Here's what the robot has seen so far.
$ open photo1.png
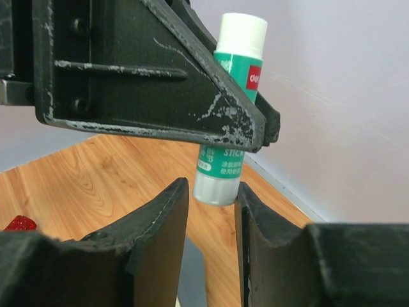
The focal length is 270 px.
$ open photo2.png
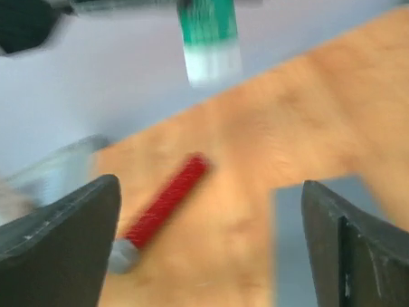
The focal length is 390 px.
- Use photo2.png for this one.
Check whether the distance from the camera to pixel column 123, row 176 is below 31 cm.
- no
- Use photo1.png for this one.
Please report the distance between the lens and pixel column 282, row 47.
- about 50.6 cm
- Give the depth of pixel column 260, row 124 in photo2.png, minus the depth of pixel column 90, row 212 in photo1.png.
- 12.3 cm
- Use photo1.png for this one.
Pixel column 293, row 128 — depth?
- about 55.8 cm
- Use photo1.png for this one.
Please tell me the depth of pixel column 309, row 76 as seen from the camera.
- about 48.3 cm
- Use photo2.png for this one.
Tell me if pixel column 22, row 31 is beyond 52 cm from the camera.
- no
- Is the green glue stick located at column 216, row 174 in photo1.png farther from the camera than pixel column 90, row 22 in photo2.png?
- no
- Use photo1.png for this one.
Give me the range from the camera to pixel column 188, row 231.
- about 54.5 cm
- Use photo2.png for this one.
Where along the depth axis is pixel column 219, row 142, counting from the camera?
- about 70.9 cm
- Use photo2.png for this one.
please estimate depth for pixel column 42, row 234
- about 9.4 cm
